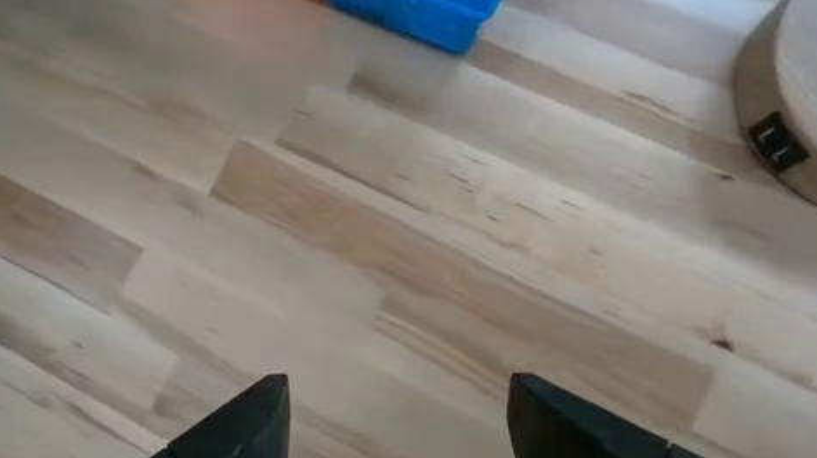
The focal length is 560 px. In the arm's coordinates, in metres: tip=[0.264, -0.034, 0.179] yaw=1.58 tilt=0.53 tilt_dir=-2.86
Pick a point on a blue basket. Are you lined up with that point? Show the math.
Blue basket: pixel (437, 13)
Going straight down, the gripper lands at: (432, 388)
Error right in the picture ~ 0.008 m
Error up in the picture ~ 0.184 m
Picture right, in the arm's axes = (cos(yaw), sin(yaw)) = (cos(1.58), sin(1.58)) = (-0.009, 1.000)
Picture up, in the arm's axes = (-sin(yaw), cos(yaw)) = (-1.000, -0.009)
Move = error right * picture right + error up * picture up = 0.008 * (-0.009, 1.000) + 0.184 * (-1.000, -0.009) = (-0.184, 0.006) m
Goal = tip + move = (0.264, -0.034) + (-0.184, 0.006) = (0.080, -0.028) m
Distance to move = sqrt((-0.184)**2 + 0.006**2) = 0.184 m
Lined up (within 0.02 m)? 0.184 >= 0.02, so no
